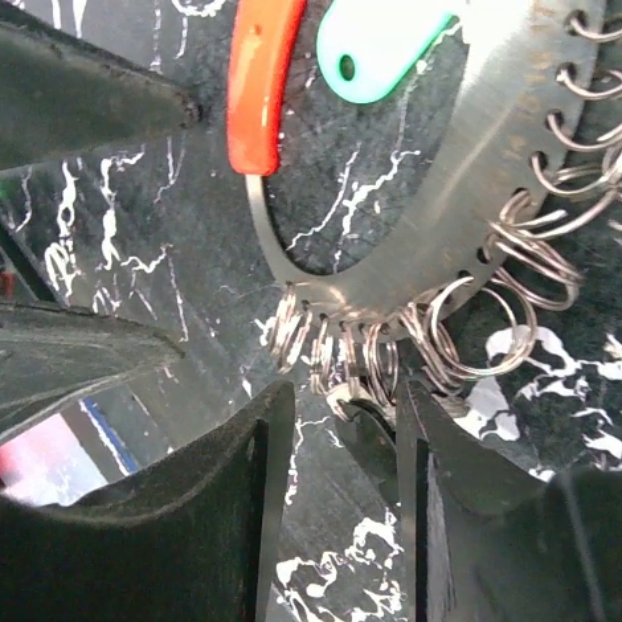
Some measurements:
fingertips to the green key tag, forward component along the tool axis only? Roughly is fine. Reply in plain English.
Estimated 5 centimeters.
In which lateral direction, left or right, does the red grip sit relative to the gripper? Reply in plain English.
Left.
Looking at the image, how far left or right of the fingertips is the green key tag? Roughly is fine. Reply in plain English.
That's 1 centimeter right.
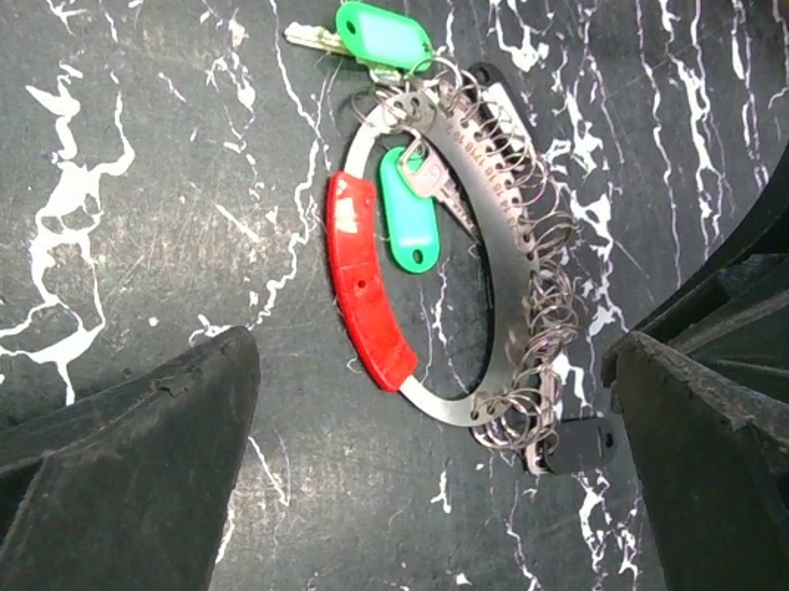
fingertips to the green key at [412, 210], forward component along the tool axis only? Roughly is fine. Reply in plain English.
Estimated 9 centimeters.
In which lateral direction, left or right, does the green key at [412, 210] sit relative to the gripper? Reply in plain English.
Left.
